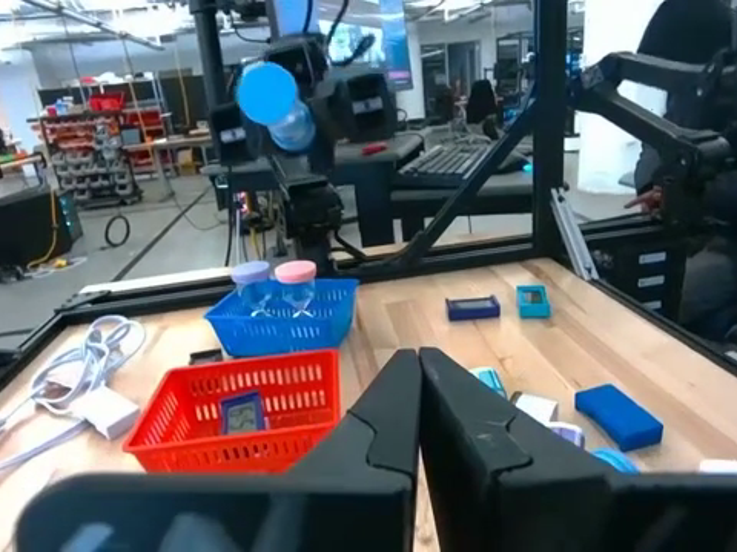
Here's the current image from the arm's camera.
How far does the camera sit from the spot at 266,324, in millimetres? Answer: Approximately 529 millimetres
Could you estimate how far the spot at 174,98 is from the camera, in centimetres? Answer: Approximately 460.0 centimetres
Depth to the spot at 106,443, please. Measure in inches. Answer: Approximately 17.4 inches
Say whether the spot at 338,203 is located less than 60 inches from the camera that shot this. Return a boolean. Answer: True
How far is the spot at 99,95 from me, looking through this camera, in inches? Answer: Approximately 173.6 inches
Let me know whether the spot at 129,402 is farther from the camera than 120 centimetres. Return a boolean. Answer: False
